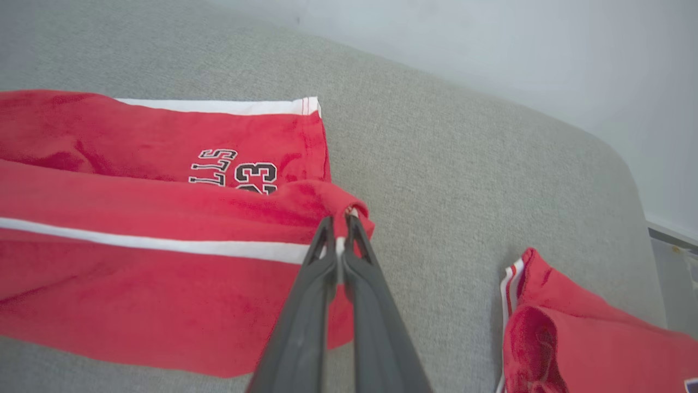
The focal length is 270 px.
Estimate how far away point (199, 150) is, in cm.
21.7
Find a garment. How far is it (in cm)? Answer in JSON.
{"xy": [166, 203], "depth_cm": 16.2}
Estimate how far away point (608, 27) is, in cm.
34.7
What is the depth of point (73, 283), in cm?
15.9
